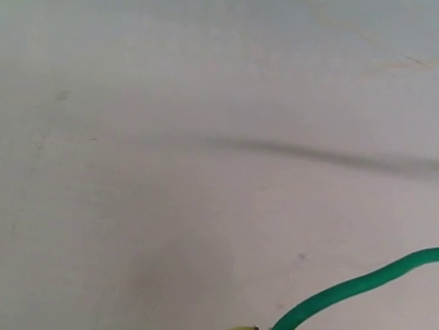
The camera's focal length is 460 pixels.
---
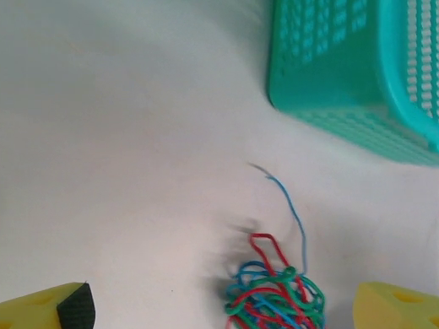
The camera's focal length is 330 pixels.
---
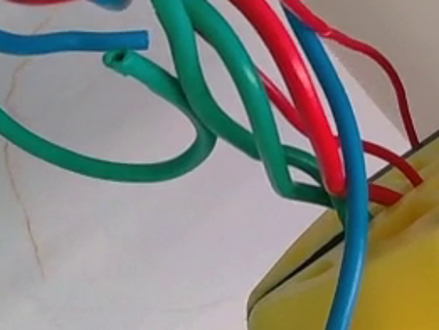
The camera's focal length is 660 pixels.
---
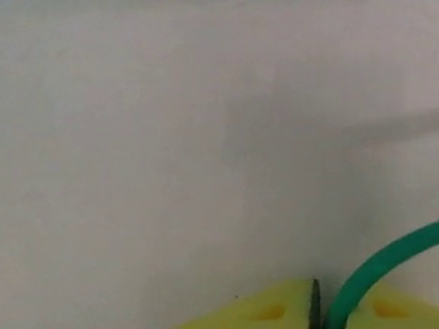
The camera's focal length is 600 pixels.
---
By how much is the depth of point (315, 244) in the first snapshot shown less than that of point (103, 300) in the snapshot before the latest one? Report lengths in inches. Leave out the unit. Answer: 6.3
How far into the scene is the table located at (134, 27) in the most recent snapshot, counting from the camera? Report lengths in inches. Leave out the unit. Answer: 3.9
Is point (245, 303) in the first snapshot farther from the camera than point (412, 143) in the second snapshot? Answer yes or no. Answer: No
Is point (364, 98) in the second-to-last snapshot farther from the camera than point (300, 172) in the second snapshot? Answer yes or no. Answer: Yes
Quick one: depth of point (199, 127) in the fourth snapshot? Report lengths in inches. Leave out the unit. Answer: 3.9
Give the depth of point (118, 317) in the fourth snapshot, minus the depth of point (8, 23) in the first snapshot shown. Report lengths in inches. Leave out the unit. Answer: -2.0
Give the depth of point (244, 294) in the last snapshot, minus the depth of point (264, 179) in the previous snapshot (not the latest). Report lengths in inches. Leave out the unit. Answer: -12.0
